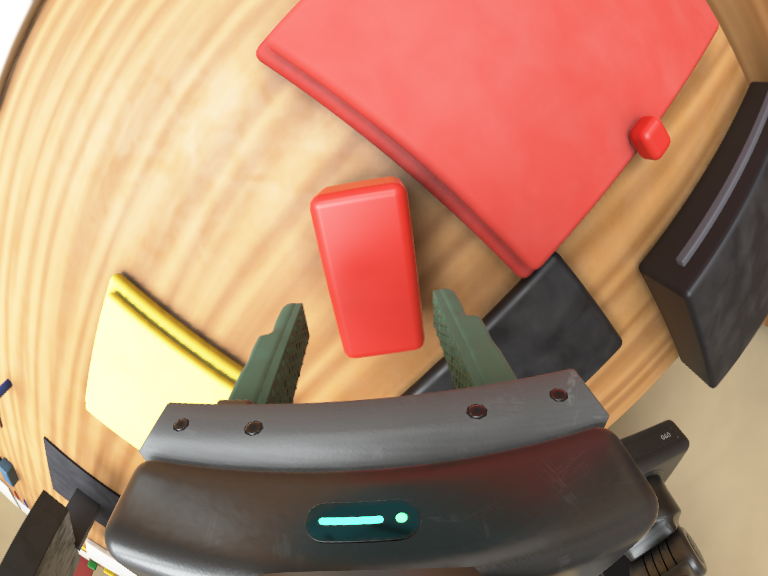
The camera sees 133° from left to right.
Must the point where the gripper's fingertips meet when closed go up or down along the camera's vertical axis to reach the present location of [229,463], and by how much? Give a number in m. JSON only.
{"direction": "down", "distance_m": 0.024}

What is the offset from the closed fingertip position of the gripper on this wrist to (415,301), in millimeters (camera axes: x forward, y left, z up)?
(53, -28, 4)

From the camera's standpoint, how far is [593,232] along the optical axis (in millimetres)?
261

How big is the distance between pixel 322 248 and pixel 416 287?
0.065 m

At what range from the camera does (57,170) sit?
208mm

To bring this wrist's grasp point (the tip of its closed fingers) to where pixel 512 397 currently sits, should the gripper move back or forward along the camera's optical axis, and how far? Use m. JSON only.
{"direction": "back", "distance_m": 0.093}

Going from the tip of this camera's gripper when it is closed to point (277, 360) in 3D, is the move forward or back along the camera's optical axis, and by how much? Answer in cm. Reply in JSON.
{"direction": "back", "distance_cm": 4.9}

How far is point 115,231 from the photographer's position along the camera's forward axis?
0.240 metres

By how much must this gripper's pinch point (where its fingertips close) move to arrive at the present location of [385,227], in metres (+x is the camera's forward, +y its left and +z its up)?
(0.031, -0.008, 0.049)

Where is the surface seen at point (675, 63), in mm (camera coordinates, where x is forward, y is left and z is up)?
(162, -258, 198)

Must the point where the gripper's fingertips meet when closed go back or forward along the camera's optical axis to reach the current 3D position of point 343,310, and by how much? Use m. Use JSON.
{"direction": "forward", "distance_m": 0.054}

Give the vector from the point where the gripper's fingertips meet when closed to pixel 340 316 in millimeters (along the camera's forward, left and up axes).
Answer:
(56, 22, -6)

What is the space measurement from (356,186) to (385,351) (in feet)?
0.375

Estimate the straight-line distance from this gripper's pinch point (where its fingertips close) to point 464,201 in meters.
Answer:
0.110

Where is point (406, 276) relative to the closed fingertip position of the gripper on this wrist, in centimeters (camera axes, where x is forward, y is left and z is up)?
(4.5, -2.1, 2.0)

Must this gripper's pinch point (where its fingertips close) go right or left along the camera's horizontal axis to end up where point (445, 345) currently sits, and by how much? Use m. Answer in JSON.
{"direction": "right", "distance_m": 0.033}

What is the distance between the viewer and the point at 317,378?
0.308 m

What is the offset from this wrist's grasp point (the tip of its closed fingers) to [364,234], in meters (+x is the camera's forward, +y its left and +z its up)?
(0.032, 0.004, 0.045)

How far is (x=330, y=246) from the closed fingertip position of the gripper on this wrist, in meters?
0.057

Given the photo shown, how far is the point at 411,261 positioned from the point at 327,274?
0.175 ft
